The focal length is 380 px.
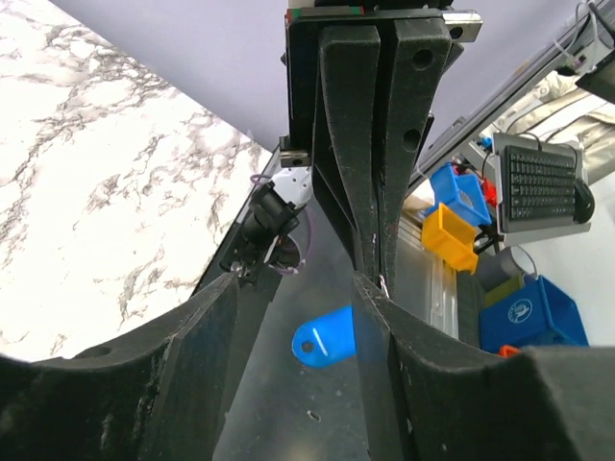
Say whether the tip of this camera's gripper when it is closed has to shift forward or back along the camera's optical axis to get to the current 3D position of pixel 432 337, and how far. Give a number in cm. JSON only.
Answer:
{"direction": "back", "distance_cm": 6.5}

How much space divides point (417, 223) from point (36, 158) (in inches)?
35.28

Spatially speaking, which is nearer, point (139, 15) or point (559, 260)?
point (139, 15)

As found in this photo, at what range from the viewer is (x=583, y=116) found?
50.96 inches

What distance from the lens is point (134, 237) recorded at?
1.949 ft

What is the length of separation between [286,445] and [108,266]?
37.1cm

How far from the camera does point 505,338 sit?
2.119 metres

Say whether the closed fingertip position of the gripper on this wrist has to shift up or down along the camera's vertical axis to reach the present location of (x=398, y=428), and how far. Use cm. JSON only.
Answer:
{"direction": "down", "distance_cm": 1.7}

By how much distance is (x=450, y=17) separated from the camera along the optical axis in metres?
0.151

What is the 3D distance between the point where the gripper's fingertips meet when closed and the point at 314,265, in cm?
62.8

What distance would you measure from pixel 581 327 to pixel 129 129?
243.3 centimetres

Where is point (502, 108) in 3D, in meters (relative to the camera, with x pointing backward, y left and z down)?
(-0.717, -0.369, -0.244)

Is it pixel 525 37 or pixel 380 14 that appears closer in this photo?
pixel 380 14

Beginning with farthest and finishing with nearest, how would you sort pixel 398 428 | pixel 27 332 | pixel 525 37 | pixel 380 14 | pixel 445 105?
pixel 445 105 > pixel 525 37 > pixel 27 332 > pixel 380 14 > pixel 398 428

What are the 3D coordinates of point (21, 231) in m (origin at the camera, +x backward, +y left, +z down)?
(-0.510, 0.395, -0.004)

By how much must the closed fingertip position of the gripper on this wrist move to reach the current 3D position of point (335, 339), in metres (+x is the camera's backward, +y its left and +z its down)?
(-0.040, -0.019, 0.034)

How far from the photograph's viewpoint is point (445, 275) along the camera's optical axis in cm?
101.7

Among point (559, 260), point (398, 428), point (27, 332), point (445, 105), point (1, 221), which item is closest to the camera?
point (398, 428)

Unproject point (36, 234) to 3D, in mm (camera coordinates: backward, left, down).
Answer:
(-519, 381, 0)

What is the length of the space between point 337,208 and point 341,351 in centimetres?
7.5

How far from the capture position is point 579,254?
2.410 meters

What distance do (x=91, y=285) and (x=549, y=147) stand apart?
83.5 cm

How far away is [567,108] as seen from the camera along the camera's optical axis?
1.396 m

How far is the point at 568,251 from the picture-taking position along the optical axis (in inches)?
98.05

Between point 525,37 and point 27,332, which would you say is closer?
point 27,332

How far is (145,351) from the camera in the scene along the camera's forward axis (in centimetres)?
7.3

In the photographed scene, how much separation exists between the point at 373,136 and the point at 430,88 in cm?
3.0
